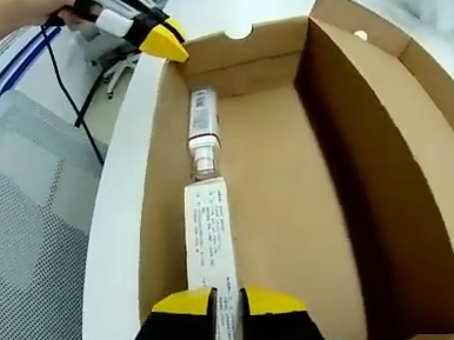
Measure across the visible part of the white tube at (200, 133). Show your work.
Real size ~ 2.9 cm
Endpoints: (188, 133), (218, 133)
Size in pixels = 218 - 188 = 30 px
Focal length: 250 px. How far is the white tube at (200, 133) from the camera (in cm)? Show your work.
Distance = focal length * real size / size in pixels = 250 * 2.9 / 30 = 24.2 cm
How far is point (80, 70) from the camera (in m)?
1.704
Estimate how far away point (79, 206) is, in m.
0.278
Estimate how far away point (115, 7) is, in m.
0.164
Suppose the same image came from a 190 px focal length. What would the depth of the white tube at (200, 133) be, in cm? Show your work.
Distance = focal length * real size / size in pixels = 190 * 2.9 / 30 = 18.4 cm
